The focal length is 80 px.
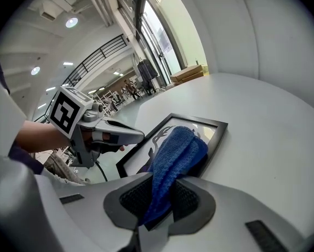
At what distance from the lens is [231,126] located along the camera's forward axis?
0.430 feet

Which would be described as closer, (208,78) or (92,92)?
(208,78)

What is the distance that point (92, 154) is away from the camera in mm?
145

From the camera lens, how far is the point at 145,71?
8.302 ft

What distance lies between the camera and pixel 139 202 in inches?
2.63

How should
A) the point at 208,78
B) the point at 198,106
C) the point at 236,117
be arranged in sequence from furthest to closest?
the point at 208,78
the point at 198,106
the point at 236,117

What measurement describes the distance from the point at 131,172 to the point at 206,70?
88.9cm

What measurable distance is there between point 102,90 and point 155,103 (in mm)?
5595

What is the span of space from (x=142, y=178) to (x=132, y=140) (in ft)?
0.335

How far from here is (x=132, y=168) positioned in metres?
0.156

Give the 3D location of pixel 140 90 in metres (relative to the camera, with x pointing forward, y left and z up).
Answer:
(4.163, 0.866, 1.868)

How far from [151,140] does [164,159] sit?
0.106 m

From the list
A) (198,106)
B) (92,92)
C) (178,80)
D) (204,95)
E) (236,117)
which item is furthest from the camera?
(92,92)

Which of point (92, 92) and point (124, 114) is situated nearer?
point (124, 114)

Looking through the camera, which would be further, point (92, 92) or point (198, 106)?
point (92, 92)

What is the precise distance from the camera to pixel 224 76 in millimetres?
348

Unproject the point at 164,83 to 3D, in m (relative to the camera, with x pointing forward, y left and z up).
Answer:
(2.826, -0.246, 1.525)

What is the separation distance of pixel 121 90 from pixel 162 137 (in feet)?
17.308

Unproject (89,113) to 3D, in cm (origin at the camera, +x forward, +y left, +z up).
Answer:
(13.9, 13.1, 2.6)

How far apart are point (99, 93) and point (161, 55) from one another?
4.534 m

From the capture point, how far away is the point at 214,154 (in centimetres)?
10.7

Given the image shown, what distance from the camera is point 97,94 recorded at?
442.8cm

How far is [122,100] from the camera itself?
4613mm
